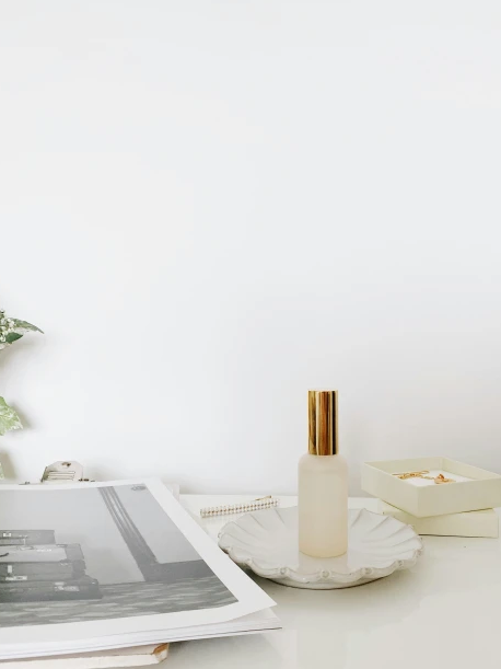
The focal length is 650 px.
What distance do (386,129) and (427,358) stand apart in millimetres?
333

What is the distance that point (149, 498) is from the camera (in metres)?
0.72

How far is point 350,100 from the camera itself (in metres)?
0.93

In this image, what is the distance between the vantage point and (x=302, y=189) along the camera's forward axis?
93 centimetres

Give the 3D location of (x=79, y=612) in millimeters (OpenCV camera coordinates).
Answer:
(-114, 184, 426)

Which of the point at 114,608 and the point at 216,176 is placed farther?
the point at 216,176

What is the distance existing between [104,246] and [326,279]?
0.33 m

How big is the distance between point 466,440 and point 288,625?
529 millimetres

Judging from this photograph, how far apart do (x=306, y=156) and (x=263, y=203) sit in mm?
92

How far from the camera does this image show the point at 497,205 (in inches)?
36.0

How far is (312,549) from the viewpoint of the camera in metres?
0.59

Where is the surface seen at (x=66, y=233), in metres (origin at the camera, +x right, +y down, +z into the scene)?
(-0.27, -0.15, 0.97)

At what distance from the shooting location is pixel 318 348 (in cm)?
94

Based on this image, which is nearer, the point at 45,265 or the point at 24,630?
the point at 24,630

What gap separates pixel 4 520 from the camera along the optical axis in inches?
24.9

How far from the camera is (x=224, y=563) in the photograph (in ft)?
1.71

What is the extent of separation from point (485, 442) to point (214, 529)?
16.9 inches

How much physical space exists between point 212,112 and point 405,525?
2.07 feet

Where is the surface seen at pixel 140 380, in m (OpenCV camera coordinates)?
(-0.16, 0.07, 0.96)

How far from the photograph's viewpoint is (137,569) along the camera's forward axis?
50 cm

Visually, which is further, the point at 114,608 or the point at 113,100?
the point at 113,100
